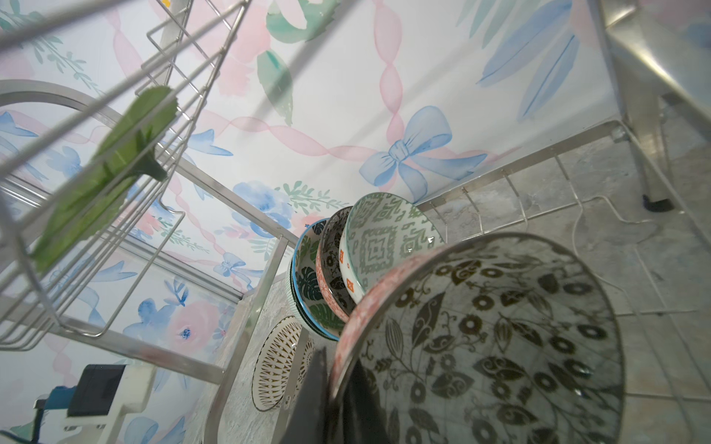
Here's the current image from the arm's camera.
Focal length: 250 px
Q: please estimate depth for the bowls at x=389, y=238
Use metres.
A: 0.251 m.
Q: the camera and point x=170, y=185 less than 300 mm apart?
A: Nope.
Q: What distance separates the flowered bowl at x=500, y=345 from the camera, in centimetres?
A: 11.8 cm.
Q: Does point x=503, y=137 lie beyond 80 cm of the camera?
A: Nope.
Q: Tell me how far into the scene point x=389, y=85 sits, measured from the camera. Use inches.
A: 12.2 in.
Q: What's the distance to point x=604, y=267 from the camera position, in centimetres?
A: 19.1 cm.
